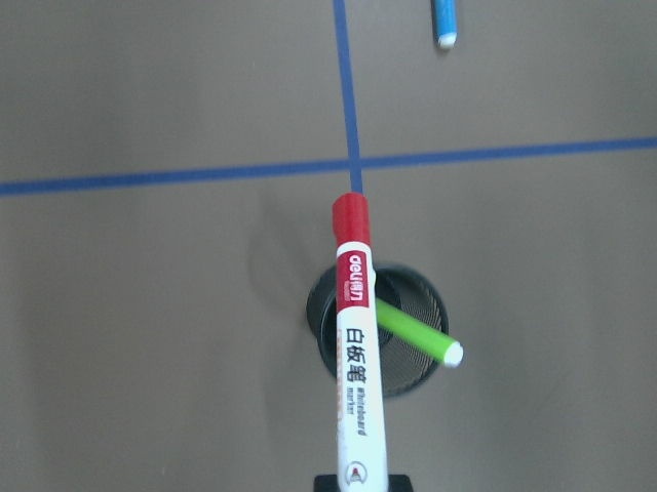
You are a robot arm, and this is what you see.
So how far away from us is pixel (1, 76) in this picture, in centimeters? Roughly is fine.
The depth is 36 cm.
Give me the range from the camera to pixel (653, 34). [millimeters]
That's 449 mm.
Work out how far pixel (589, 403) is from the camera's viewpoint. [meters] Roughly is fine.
0.45 m, roughly.
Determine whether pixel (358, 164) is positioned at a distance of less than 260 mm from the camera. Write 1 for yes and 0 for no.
0
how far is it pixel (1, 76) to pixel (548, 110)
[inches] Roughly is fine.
Approximately 18 in.
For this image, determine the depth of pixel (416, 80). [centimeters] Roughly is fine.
Pixel (416, 80) sits about 42 cm away.
